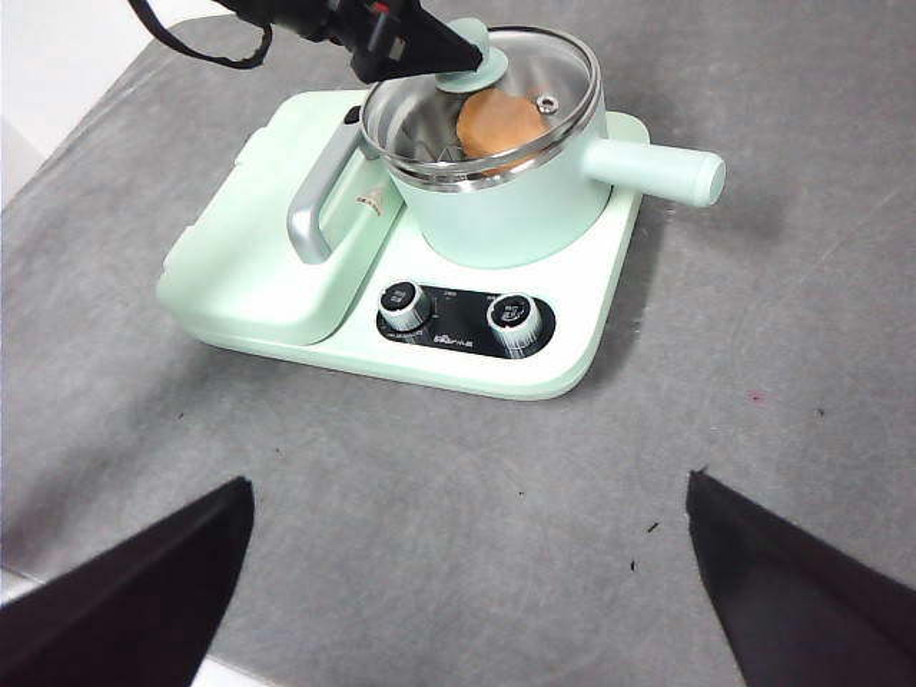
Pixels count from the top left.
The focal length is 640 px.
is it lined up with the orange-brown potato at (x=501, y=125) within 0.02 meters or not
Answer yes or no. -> No.
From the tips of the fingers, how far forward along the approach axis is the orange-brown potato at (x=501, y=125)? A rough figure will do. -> 0.34 meters.
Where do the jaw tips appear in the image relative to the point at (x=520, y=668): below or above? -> Above.
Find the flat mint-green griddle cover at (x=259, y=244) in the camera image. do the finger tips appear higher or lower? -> Lower.
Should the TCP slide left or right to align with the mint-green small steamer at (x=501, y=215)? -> Right.
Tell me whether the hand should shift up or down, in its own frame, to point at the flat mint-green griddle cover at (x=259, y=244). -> Down.
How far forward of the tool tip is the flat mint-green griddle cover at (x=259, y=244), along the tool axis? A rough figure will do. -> 0.40 meters.
